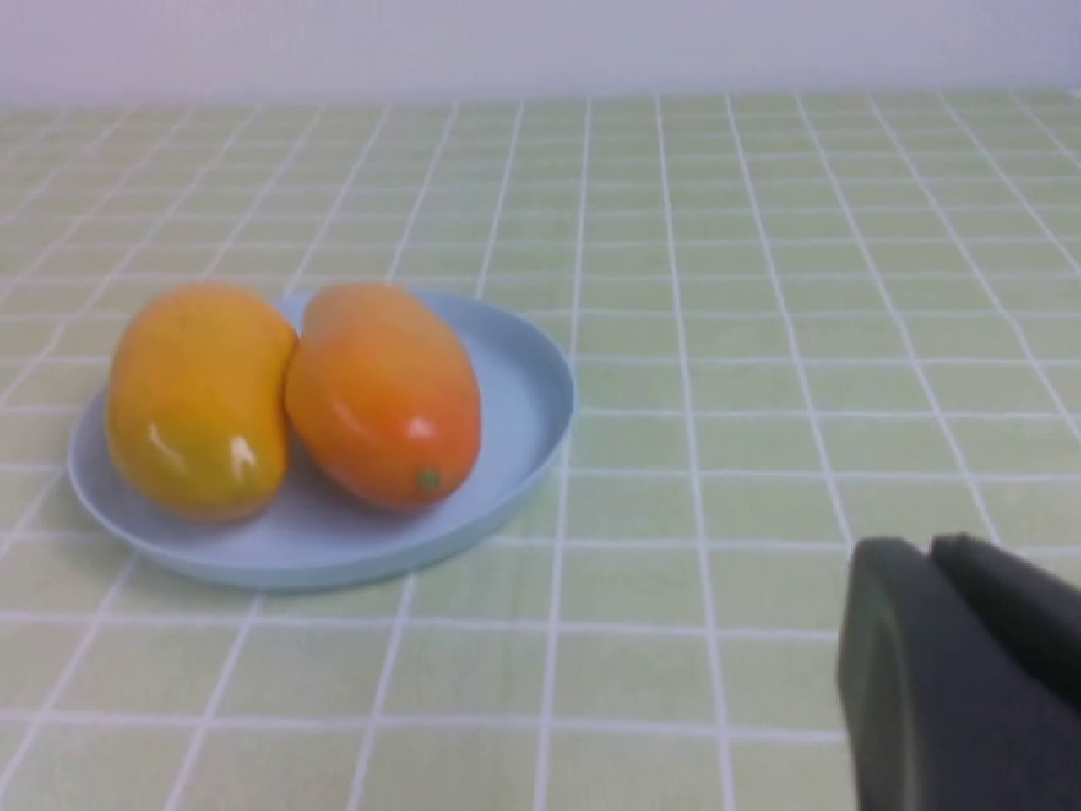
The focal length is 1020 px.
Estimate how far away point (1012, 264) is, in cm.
53.5
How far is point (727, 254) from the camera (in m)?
0.56
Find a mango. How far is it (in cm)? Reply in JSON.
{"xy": [196, 423], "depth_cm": 34.6}
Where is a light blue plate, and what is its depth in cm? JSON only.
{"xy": [316, 539], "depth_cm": 37.3}
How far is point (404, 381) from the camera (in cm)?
35.3
